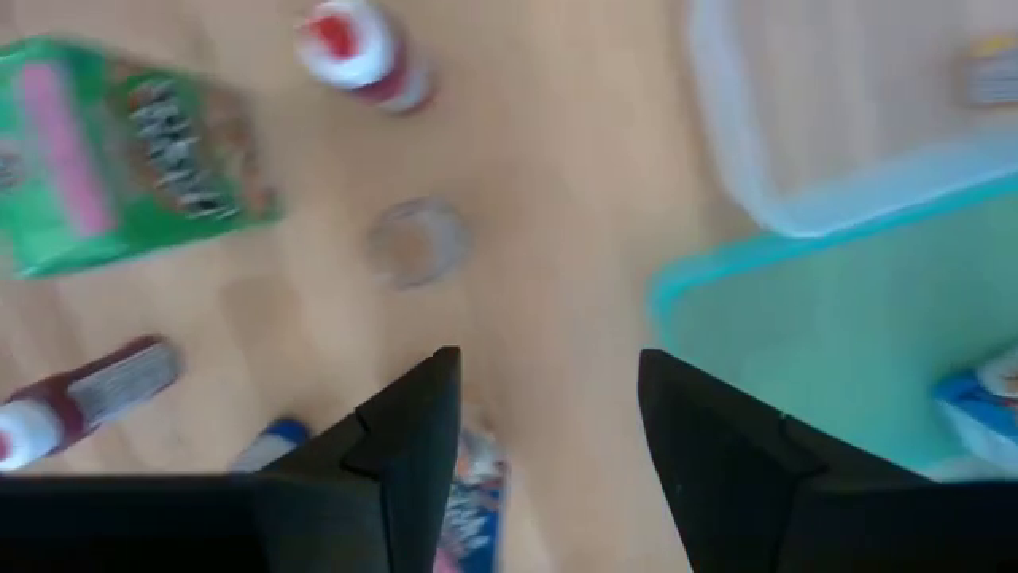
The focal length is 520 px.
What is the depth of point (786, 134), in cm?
27.0
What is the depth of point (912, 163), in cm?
26.9
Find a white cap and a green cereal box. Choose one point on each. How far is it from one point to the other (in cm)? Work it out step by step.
White cap: at (29, 422), depth ≈ 22.6 cm
Green cereal box: at (132, 177), depth ≈ 18.7 cm
Difference in the image plane ≈ 12.4 cm
Depth difference = 22.6 − 18.7 = 3.9 cm
Straight-line distance = √(difference in the image plane² + depth difference²) = √(12.4² + 3.9²) = 13.0 cm
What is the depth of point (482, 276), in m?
0.295
